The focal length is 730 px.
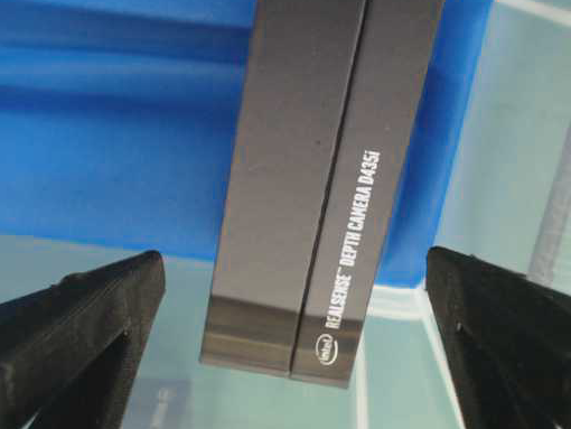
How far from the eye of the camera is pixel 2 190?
32.1cm

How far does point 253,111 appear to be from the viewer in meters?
0.217

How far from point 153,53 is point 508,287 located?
0.218 meters

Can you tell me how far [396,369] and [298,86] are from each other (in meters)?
0.154

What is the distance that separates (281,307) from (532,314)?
0.443 ft

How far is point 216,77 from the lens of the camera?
0.306 meters

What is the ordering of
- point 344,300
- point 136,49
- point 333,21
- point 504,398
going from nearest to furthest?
point 504,398 → point 333,21 → point 344,300 → point 136,49

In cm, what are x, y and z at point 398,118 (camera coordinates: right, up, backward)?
(3.3, 2.8, -21.5)

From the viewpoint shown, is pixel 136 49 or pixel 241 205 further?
pixel 136 49

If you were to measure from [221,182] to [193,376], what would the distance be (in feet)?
0.297

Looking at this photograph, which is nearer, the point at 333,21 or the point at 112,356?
the point at 112,356

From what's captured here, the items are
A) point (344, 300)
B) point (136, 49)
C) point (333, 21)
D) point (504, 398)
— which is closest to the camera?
point (504, 398)

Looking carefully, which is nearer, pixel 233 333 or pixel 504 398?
pixel 504 398

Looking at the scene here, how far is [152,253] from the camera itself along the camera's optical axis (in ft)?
0.498

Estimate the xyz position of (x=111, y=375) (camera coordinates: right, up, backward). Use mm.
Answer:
(-31, -29, -130)

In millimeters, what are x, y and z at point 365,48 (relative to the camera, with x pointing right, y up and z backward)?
(23, 47, -209)

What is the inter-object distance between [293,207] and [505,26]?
11.9 cm

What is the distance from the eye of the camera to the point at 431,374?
31.4 centimetres

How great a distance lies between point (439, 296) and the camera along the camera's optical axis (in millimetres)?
147

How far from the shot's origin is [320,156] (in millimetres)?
219

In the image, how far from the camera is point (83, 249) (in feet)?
1.107

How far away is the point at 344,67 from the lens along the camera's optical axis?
0.211 metres

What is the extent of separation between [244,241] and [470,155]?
0.115 m
